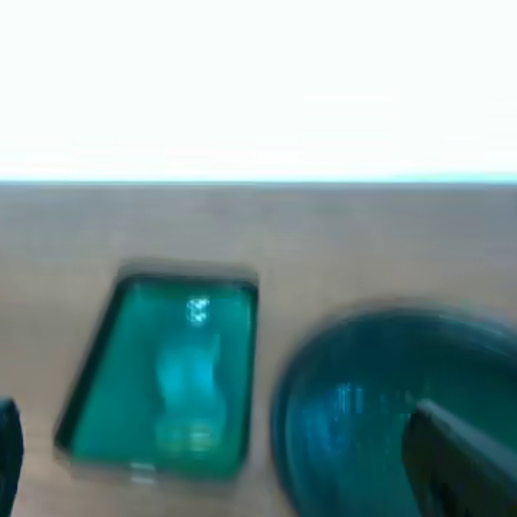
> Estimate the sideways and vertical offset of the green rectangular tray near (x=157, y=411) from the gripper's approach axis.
Left: 6.1 centimetres; down: 29.8 centimetres
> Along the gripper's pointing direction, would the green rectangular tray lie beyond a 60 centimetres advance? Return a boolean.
False
